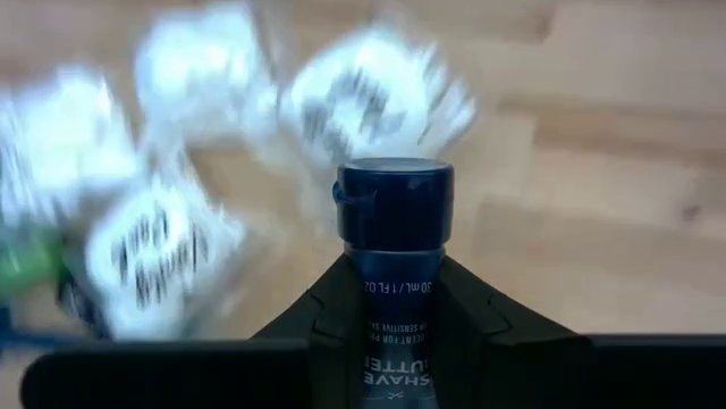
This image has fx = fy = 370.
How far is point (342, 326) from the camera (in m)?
0.062
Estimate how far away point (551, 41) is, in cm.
19.1
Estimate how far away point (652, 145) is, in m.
0.176
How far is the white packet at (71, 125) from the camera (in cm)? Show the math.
True size: about 10.0 cm
Edge pixels: (71, 65), (71, 225)
Size in pixels = 225 - 65 = 160 px
Distance from the camera = focal length * true size / size in pixels = 370 * 10.0 / 160 = 23.1 cm
